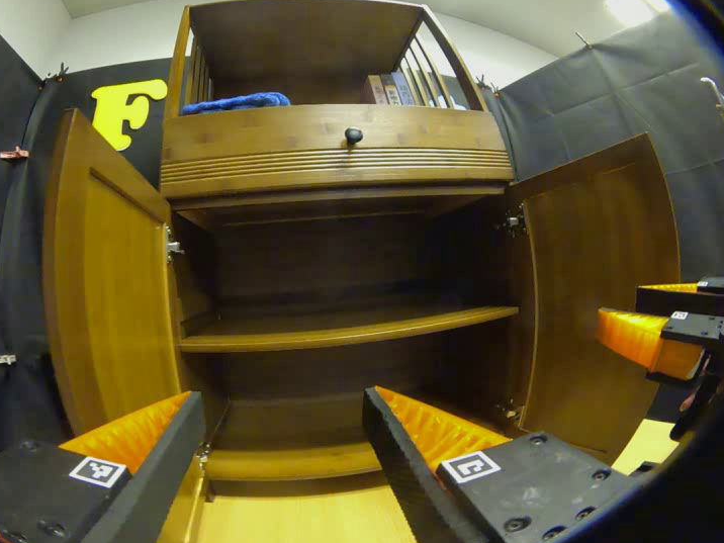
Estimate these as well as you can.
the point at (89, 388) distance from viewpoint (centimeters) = 14.1
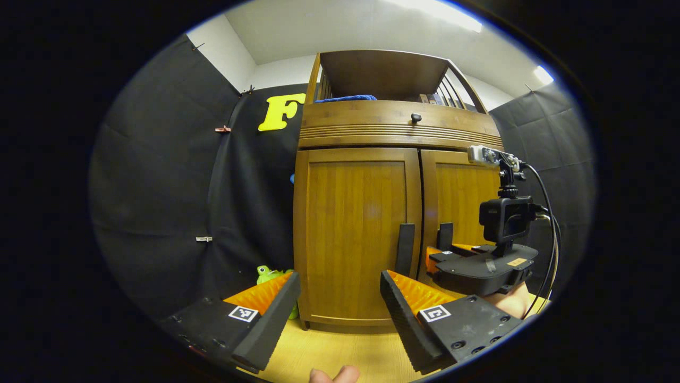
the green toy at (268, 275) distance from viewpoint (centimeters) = 49.6
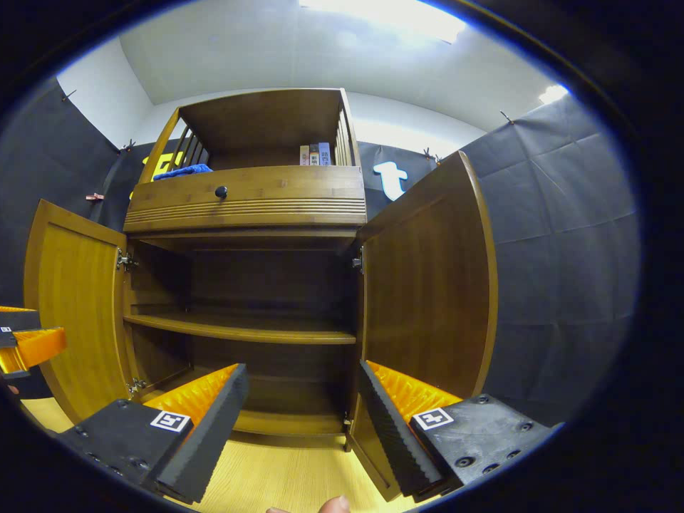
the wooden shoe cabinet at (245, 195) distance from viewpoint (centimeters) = 41.9
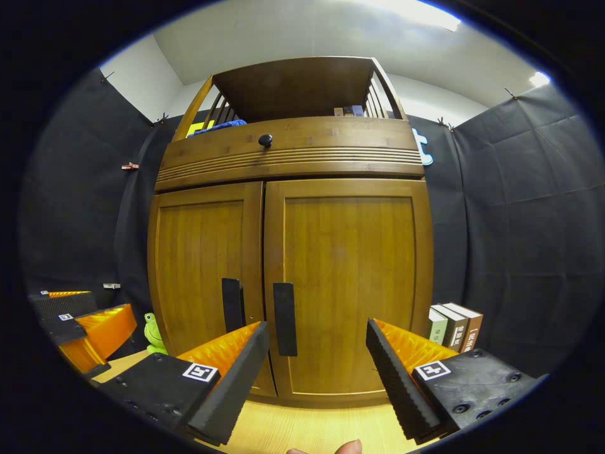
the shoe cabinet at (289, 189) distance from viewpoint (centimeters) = 32.8
